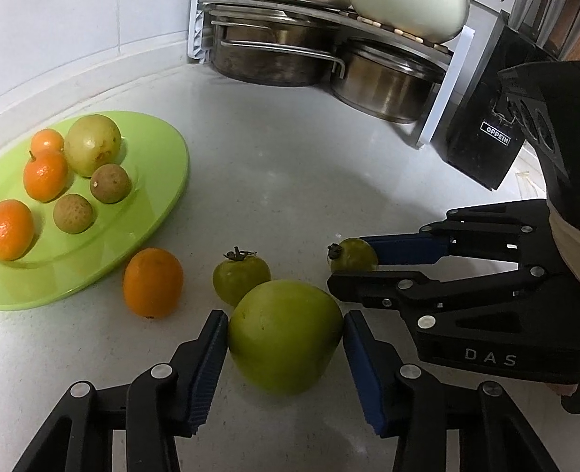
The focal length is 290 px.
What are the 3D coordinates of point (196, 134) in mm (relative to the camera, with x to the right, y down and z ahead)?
(-91, -100, 261)

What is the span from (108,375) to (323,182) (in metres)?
0.21

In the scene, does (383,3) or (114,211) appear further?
(383,3)

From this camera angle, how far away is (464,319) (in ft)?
0.29

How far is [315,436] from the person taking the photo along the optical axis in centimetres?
11.1

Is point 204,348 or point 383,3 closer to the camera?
point 204,348

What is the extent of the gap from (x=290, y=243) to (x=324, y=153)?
0.414 ft

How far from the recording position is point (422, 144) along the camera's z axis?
0.32 m

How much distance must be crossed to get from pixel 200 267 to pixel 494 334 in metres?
0.15

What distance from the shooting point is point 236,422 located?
11.0 centimetres

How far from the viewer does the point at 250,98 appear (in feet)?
1.12

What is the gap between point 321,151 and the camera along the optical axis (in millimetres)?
275

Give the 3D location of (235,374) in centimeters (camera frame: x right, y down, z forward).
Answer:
(-2.6, 6.7, 12.6)

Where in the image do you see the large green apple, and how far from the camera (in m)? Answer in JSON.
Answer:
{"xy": [283, 342], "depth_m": 0.098}

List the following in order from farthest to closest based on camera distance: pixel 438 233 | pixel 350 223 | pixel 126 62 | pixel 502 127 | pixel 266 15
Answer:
1. pixel 126 62
2. pixel 266 15
3. pixel 502 127
4. pixel 350 223
5. pixel 438 233

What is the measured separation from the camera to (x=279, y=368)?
9.7 cm

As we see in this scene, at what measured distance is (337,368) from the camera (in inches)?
5.36

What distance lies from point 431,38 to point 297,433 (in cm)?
38.9

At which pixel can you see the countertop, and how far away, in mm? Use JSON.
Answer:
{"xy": [289, 167], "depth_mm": 245}
